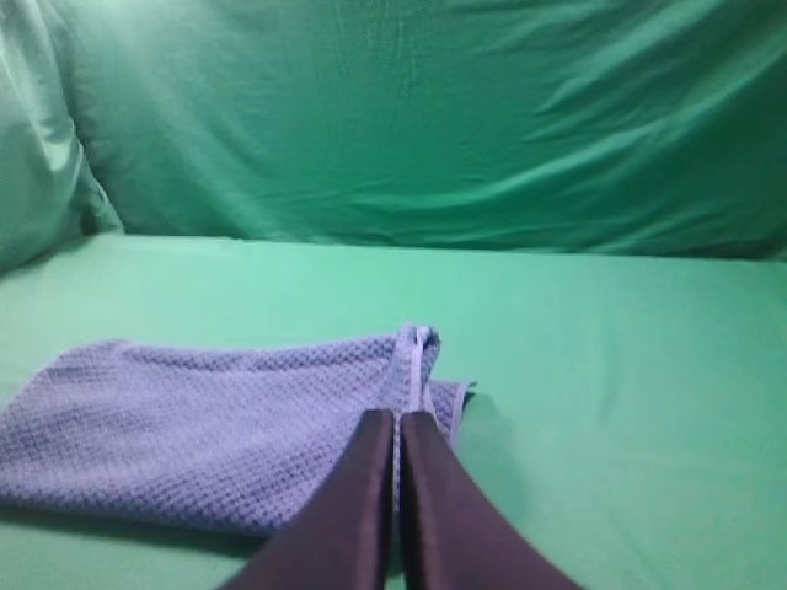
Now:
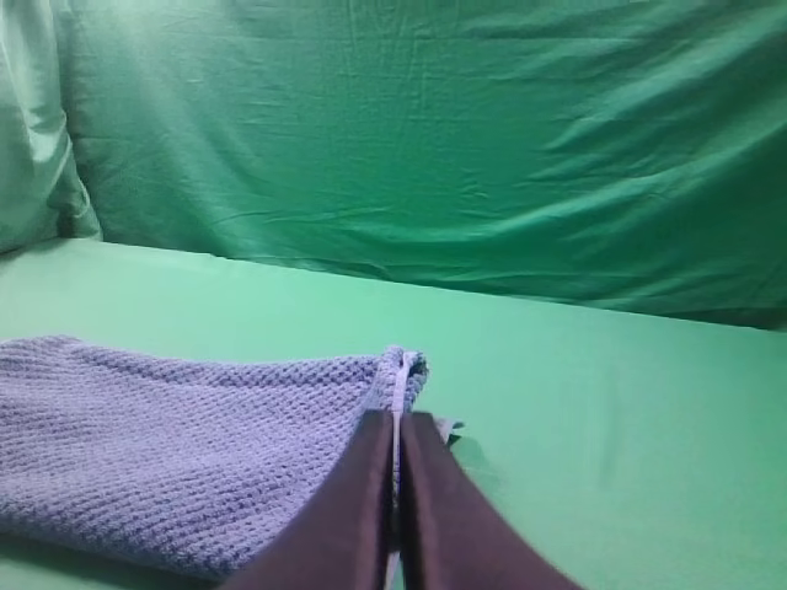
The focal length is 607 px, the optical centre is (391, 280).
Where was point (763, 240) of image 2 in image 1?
[747, 179]
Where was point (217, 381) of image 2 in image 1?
[255, 367]
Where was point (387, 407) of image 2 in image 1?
[408, 381]
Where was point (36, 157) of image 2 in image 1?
[52, 167]
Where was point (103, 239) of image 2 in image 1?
[126, 232]
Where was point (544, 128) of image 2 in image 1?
[531, 91]
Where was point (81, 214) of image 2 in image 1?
[102, 212]
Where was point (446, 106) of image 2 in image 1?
[436, 78]
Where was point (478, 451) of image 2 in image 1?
[491, 405]
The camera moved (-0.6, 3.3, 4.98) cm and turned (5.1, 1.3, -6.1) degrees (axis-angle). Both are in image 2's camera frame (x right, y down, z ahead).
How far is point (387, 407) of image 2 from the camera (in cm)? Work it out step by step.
Match in image 1: (408, 381)
Lens distortion: small
Without the rotation = (408, 381) rotated by (-5.1, -1.3, 6.1) degrees = (380, 438)
Parallax in y = 438 - 407 = 31 px
Pixels from centre = 438 - 280 = 158 px
Depth = (focal length * move down - pixels from centre * move ahead) / parallax = (607 * 3.3 - 158 * 4.98) / 31 = (2003.1 - 786.84) / 31 = 1216.26 / 31 = 39.2 cm
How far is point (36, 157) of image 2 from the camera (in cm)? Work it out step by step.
Match in image 1: (52, 167)
Lens distortion: small
Without the rotation = (52, 167) rotated by (-5.1, -1.3, 6.1) degrees = (50, 185)
Parallax in y = 185 - 157 = 28 px
Pixels from centre = 185 - 280 = -95 px
Depth = (focal length * move down - pixels from centre * move ahead) / parallax = (607 * 3.3 - (-95) * 4.98) / 28 = (2003.1 - (-473.1)) / 28 = 2476.2 / 28 = 88.4 cm
